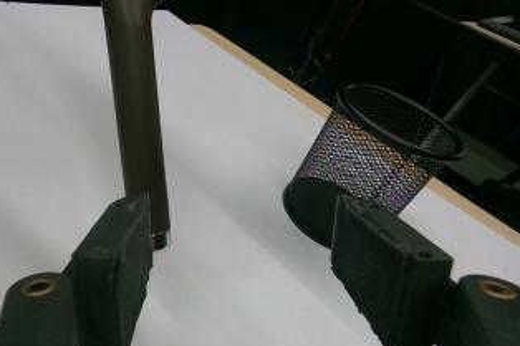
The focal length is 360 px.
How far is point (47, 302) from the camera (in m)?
0.061
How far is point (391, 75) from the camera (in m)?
1.646
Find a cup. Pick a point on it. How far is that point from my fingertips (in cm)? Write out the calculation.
Where the fingertips would meet: at (239, 225), depth ≈ 11.2 cm
Cup: at (383, 146), depth ≈ 21.6 cm
Ahead = object depth - fingertip depth = 21.6 - 11.2 = 10.4 cm
Right of the fingertips ≈ 9.5 cm
Down from the fingertips ≈ -4.0 cm
Distance = √(ahead² + right² + down²) = √(10.4² + 9.5² + (-4.0)²) = 14.6 cm
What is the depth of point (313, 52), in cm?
180.6
